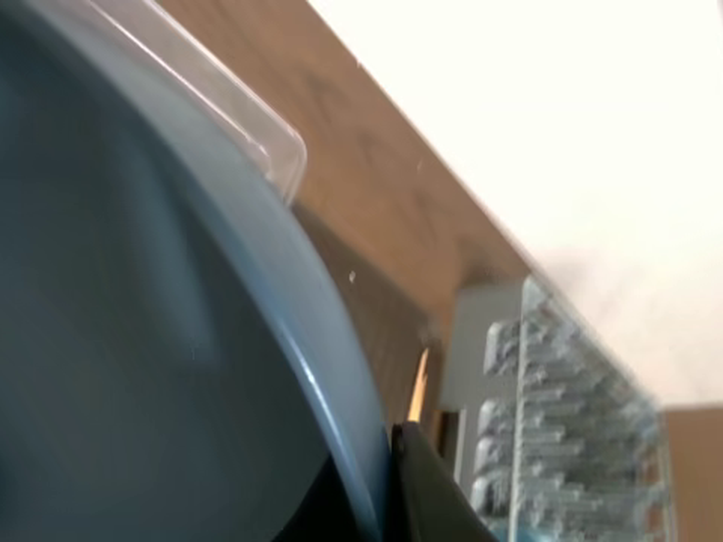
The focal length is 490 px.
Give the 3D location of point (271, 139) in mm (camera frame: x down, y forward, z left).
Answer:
(-98, 368, 66)

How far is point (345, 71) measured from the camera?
0.594 m

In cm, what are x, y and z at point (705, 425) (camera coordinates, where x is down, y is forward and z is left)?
(33.3, 101.3, -74.3)

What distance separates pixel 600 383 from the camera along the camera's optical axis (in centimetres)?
75.0

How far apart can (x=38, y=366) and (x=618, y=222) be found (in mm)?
744

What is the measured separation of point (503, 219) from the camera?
30.07 inches

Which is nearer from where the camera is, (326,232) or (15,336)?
(15,336)

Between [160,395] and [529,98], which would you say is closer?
[160,395]

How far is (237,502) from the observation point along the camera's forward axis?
123 mm

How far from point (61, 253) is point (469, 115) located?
1.936ft

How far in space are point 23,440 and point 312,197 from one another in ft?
1.250

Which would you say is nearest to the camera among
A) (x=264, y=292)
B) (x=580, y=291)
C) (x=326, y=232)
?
(x=264, y=292)

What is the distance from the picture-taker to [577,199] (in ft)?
2.277

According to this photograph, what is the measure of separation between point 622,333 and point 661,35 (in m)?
0.586

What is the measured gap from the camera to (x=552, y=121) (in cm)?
60.9

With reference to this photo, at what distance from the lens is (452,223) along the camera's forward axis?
682mm

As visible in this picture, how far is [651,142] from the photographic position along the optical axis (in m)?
0.594

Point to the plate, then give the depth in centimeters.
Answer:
[125,331], 12.8 centimeters
